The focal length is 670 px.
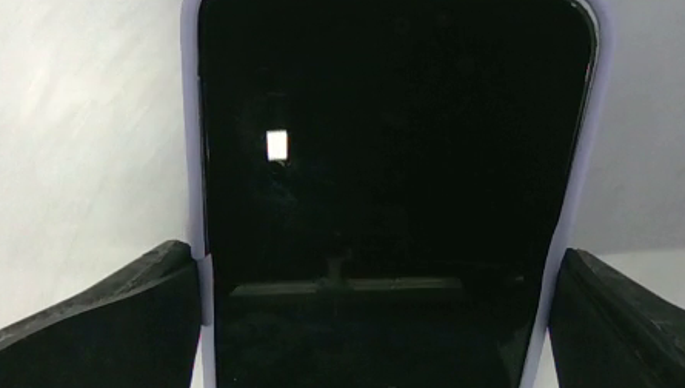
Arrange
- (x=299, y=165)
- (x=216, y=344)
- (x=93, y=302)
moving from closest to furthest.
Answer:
(x=93, y=302)
(x=299, y=165)
(x=216, y=344)

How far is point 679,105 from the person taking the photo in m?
0.132

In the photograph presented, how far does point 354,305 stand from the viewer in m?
0.140

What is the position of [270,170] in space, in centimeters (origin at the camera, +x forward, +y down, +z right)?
(12.6, -0.5, -1.3)

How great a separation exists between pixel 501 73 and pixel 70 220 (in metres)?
0.102

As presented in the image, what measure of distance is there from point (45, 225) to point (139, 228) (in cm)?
2.2

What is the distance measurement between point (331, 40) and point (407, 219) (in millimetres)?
38

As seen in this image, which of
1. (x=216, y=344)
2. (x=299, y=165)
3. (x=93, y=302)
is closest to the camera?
(x=93, y=302)

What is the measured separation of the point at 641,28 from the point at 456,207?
0.162 feet

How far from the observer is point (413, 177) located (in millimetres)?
125

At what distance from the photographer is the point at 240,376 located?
0.151m

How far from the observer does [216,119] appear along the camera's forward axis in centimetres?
12.2

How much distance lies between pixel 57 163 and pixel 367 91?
0.240 feet

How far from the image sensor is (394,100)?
11.8 centimetres

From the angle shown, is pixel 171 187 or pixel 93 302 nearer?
pixel 93 302

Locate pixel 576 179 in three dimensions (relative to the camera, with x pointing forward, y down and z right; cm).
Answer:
(12.5, -0.3, 4.5)

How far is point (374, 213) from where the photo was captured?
0.423 feet

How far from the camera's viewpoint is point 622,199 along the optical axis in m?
0.145

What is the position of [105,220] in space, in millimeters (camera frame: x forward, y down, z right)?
(156, 6, -54)

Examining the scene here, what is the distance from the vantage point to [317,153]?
12.4 centimetres

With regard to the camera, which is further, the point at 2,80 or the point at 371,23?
the point at 2,80

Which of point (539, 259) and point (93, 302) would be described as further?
point (539, 259)
